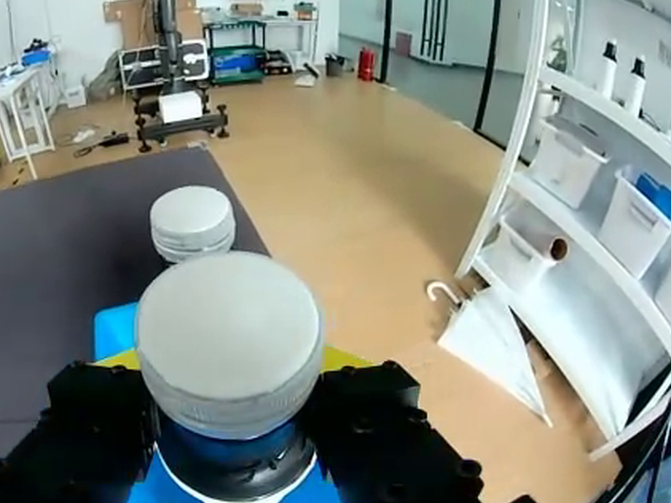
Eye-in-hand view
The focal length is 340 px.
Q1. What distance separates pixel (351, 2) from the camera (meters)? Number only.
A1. 3.66

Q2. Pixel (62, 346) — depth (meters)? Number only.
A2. 0.26

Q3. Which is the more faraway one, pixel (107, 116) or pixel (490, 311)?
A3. pixel (107, 116)

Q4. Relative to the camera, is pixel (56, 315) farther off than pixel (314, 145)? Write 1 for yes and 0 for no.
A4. 0

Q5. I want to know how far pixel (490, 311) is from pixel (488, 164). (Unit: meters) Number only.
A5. 1.78

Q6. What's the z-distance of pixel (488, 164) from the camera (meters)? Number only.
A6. 2.60

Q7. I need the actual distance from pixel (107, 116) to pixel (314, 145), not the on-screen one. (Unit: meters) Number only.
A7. 2.01

